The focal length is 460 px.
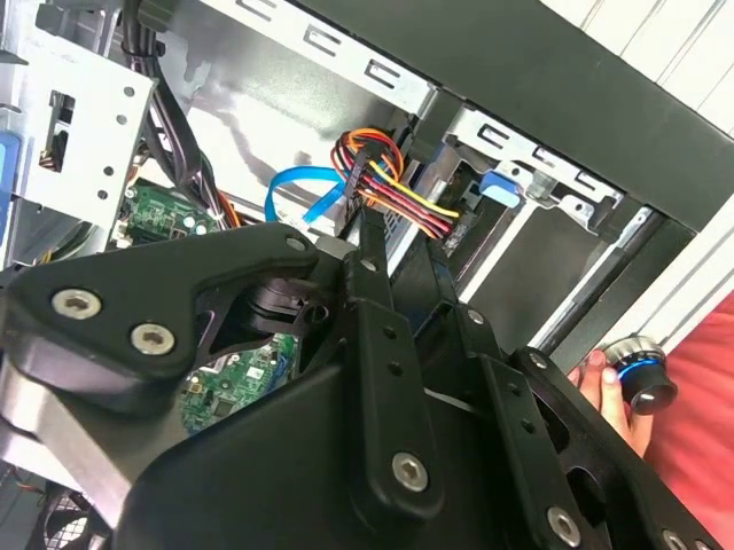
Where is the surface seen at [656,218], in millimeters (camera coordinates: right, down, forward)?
(124, -23, 191)

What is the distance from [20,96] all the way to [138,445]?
0.145 meters

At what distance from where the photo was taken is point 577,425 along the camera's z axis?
4.10 inches

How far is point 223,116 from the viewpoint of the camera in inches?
12.36

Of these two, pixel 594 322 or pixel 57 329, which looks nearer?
pixel 57 329

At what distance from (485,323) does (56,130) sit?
0.160 meters

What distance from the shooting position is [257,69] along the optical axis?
301 millimetres

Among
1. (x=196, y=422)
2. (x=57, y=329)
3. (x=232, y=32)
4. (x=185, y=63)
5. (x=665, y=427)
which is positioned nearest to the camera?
(x=57, y=329)

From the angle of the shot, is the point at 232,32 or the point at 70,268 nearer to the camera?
the point at 70,268

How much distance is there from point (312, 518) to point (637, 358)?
47.1 cm

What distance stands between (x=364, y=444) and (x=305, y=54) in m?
0.128

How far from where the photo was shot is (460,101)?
0.159 meters

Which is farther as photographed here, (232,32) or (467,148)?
(232,32)

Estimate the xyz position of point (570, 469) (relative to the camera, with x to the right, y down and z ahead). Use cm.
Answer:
(4.6, 4.4, 10.1)

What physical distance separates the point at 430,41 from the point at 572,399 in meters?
0.115

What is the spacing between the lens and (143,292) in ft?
0.248

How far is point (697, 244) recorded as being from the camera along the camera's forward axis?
41.5 centimetres

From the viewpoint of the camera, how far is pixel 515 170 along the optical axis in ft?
0.609

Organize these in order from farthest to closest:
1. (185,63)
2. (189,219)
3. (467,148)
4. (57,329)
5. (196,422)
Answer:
(196,422) → (189,219) → (185,63) → (467,148) → (57,329)

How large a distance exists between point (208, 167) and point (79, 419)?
8.57 inches

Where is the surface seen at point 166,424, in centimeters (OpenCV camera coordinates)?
(-3.1, 2.4, 6.9)

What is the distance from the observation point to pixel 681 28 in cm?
31.6

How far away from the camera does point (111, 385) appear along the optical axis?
6.4 centimetres
